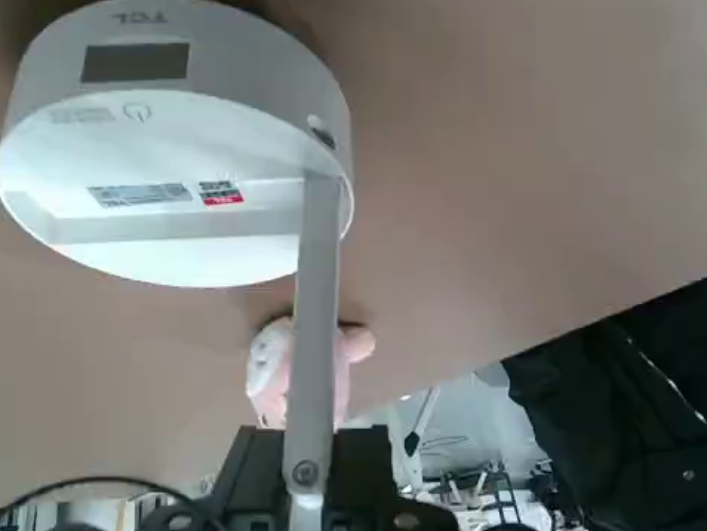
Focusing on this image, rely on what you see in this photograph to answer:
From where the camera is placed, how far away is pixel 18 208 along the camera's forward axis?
7.23 inches

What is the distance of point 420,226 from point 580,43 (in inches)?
5.19

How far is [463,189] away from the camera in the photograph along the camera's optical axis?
309mm

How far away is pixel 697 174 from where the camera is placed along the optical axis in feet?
1.09

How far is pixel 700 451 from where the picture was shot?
2.248 ft

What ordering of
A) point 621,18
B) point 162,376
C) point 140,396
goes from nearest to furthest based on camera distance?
point 621,18 < point 162,376 < point 140,396

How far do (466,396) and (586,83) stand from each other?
301.2cm

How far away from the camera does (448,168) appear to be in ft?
0.95

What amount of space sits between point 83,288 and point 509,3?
27.2 cm

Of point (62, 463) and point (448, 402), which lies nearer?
point (62, 463)

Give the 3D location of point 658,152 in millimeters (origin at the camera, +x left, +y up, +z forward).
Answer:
(-164, 61, 307)

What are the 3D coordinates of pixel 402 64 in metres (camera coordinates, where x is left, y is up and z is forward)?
(-0.019, 0.079, 0.228)

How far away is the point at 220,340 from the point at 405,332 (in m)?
0.15

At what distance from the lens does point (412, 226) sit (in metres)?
0.33

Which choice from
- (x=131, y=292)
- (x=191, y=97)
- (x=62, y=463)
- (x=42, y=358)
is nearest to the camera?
(x=191, y=97)

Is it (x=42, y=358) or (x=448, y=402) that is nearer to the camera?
(x=42, y=358)

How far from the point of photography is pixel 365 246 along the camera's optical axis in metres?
0.34

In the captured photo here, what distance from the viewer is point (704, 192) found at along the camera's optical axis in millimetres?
351

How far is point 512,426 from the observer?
3810 millimetres

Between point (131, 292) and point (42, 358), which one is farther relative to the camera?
point (42, 358)

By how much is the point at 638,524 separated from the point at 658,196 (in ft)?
1.76

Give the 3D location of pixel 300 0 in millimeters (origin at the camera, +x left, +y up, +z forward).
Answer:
(18, 90, 197)

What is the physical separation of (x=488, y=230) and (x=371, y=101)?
14.0cm
